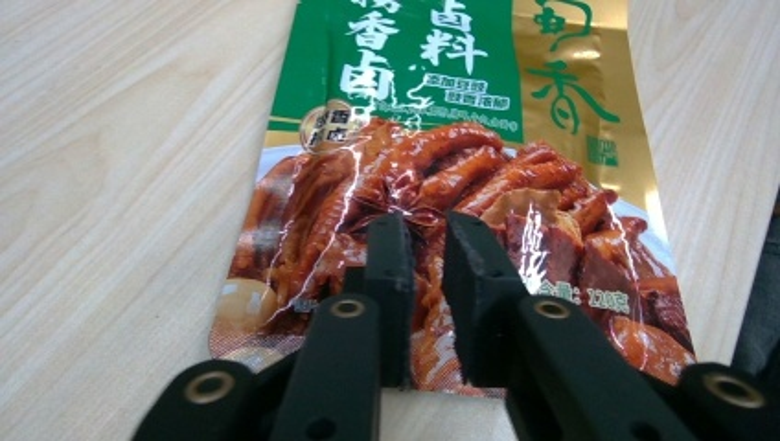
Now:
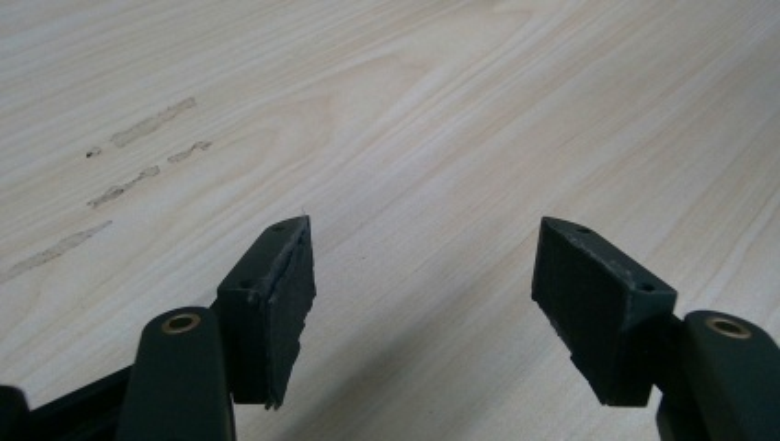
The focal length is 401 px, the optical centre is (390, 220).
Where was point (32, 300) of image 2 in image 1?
out of view
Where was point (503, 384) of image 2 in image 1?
hidden
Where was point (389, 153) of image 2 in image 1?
[176, 185]
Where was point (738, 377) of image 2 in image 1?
on the gripper
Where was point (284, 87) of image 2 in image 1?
[40, 132]
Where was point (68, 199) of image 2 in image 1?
out of view
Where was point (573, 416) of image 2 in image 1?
[401, 424]
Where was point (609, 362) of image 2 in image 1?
on the gripper
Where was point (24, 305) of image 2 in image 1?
out of view
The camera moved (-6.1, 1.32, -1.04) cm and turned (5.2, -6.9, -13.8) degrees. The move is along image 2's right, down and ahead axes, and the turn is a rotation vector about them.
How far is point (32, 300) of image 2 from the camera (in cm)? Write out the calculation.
Same point in image 1: out of view, so can't triangulate
Depth by eye: about 14.0 cm
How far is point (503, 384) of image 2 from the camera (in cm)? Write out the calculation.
Same point in image 1: hidden, so can't triangulate
Depth by eye: about 13.8 cm
